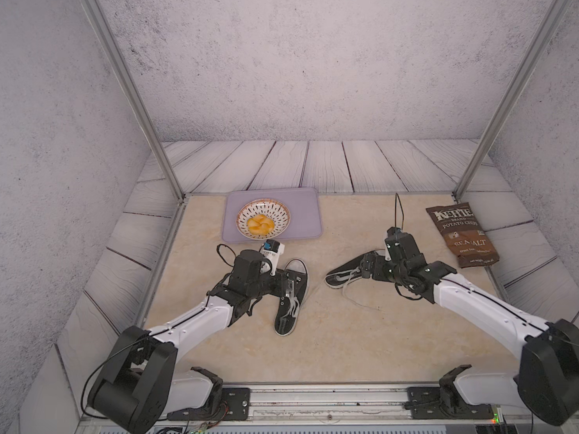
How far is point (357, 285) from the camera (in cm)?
96.6
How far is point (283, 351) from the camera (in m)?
0.84
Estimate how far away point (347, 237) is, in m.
1.10
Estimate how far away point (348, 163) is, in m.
1.15
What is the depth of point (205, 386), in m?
0.63
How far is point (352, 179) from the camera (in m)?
1.21
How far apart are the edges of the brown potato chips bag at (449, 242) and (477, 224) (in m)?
0.15
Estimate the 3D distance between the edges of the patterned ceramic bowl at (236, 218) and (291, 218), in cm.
21.0
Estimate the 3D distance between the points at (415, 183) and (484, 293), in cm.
77.5
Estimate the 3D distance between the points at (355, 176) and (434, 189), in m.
0.36
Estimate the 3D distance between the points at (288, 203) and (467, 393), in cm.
82.4
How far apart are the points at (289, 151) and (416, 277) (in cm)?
68.2
